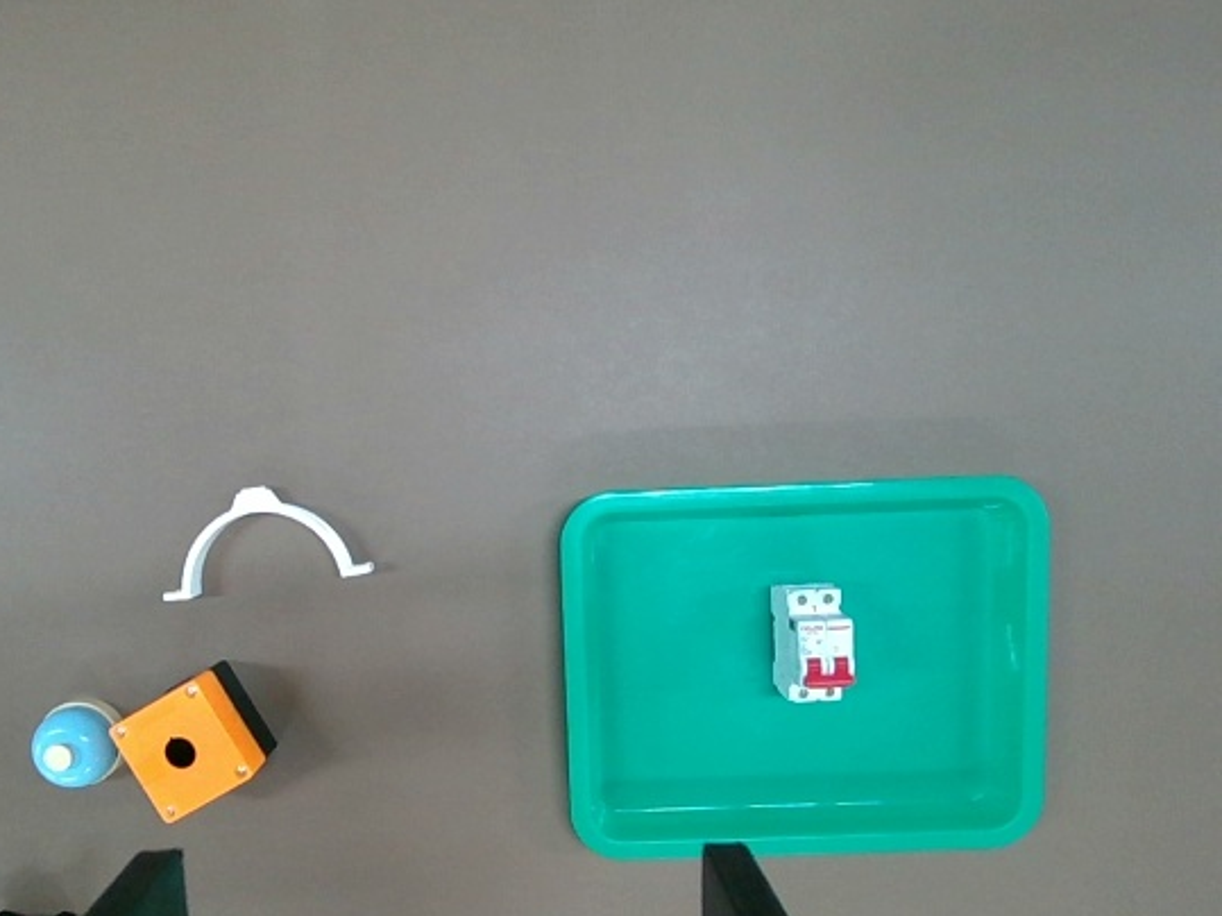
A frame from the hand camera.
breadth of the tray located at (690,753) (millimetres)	329
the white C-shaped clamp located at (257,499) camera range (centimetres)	62
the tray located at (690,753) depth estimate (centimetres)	64
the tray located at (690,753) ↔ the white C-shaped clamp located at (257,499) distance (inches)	14
